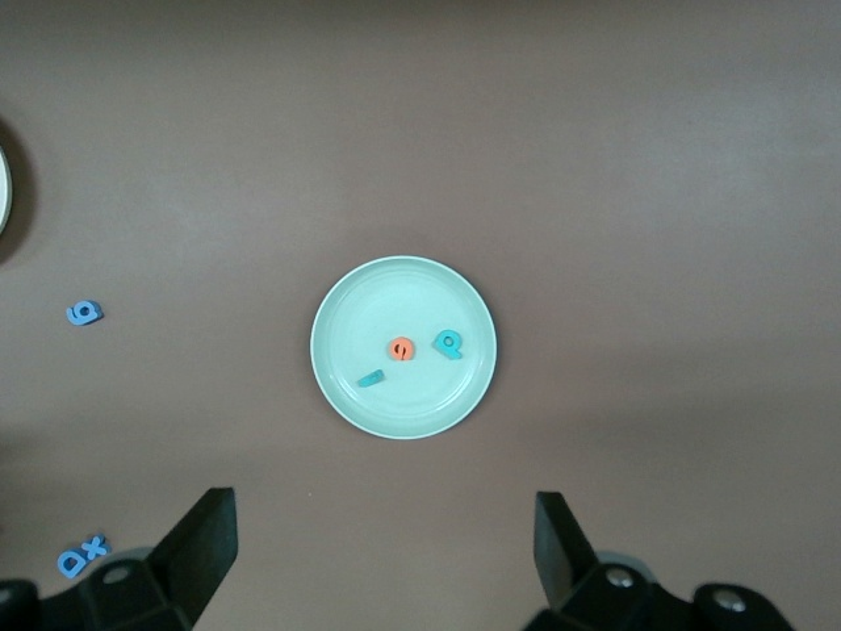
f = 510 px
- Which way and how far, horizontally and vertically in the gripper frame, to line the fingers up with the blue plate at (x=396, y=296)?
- 16 millimetres to the left and 37 millimetres up.
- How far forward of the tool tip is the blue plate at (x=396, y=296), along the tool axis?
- Roughly 400 millimetres.
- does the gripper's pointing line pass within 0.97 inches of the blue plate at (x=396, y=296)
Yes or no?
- No
